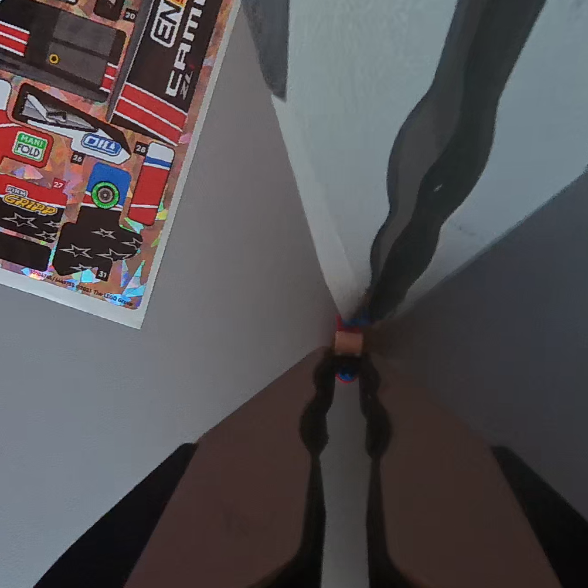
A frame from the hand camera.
1. Can you tell how far the small toy-brick pin assembly near 347,343 is from the camera, in millimetres? A rough figure will do. Just the number.
140
2. Tell me how far into the scene the spot at pixel 451,111 sits, measured from the camera. Report lengths in millimetres. A rough figure will do. Just the number.
157
3. From the viewpoint of this shot, is the spot at pixel 156,274 under 200mm away? Yes or no?
yes
4. Depth-wise, the spot at pixel 104,587 or the spot at pixel 411,328: which comes first?
spot at pixel 104,587
5. How far apart, point to point, are the spot at pixel 311,94 and the small toy-brick pin assembly near 347,343, in millimetres? A rough figure will do. Just the number.
71
6. How distant is the spot at pixel 481,342 from the spot at pixel 156,274, in millimetres? A rough figure will do. Just the number.
107
